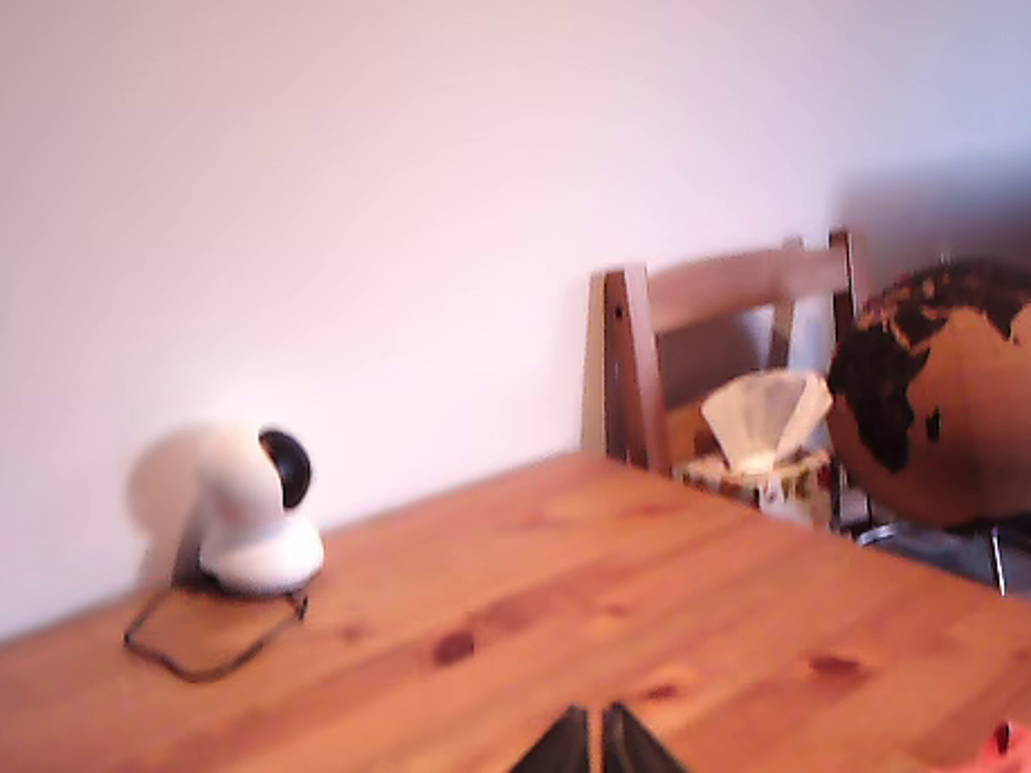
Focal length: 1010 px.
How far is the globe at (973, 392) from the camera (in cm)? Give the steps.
True size ≈ 24.9 cm
Endpoints: (973, 259), (973, 526)
Size in pixels = 526 − 259 = 267 px
Distance from the camera = focal length × true size ÷ size in pixels = 1010 × 24.9 ÷ 267 = 94.2 cm
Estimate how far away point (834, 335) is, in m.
1.27
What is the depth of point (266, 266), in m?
0.74
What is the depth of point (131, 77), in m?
0.65
